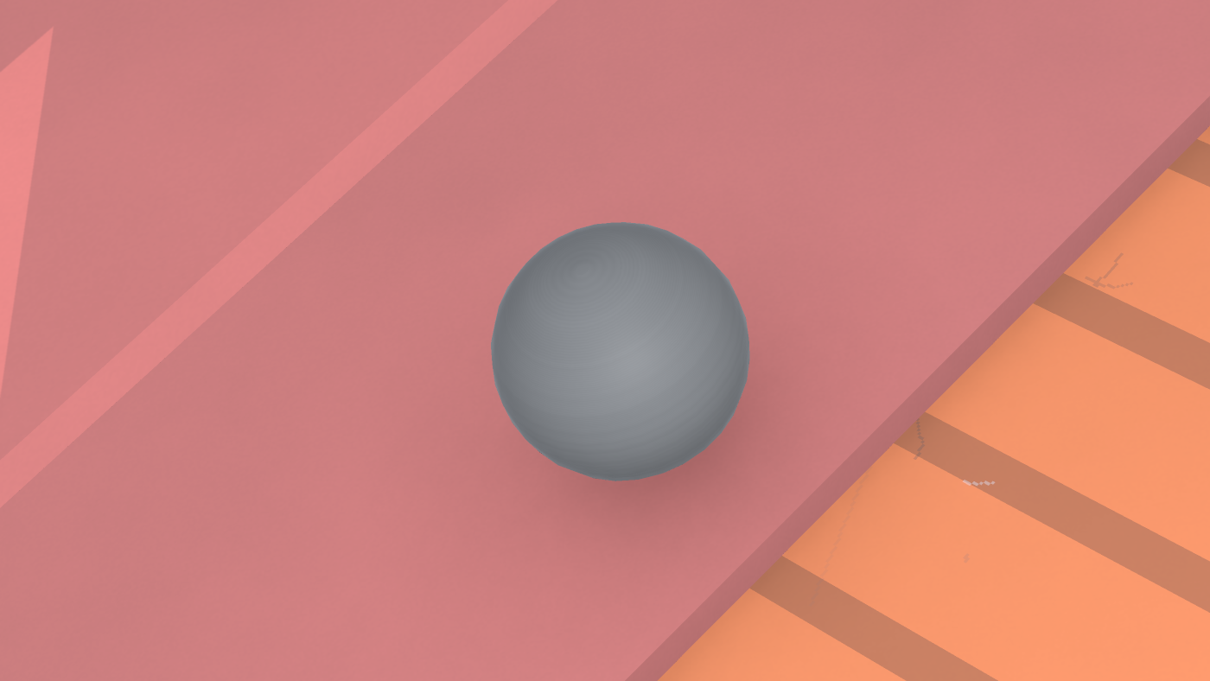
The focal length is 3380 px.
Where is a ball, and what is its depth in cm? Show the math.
Location: (620, 351)
Edge pixels: (525, 439), (714, 263)
Apparent span = √((714 - 525)² + (439 - 263)²) = 258 px
True span ≈ 4.3 cm
Depth = focal length × true span / apparent span = 3380 × 4.3 / 258 = 56.3 cm
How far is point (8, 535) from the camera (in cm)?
62.0
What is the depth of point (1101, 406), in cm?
57.2
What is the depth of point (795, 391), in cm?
58.6
